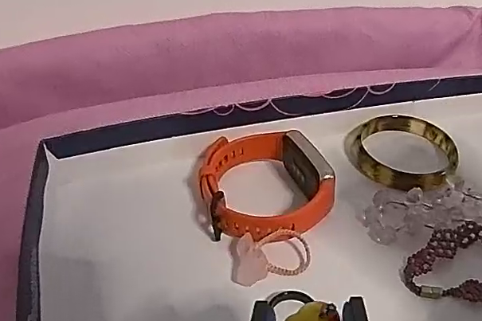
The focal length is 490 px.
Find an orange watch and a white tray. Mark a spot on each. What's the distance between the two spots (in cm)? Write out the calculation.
Orange watch: at (307, 167), depth ~ 23.9 cm
White tray: at (130, 293), depth ~ 19.8 cm
Difference in the image plane ~ 9.4 cm
Depth difference = 23.9 - 19.8 = 4.1 cm
Distance = sqrt(difference in the image plane**2 + depth difference**2) = sqrt(9.4**2 + 4.1**2) = 10.3 cm
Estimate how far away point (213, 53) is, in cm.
32.0
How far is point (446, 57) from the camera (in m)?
0.375
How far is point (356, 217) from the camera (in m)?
0.241
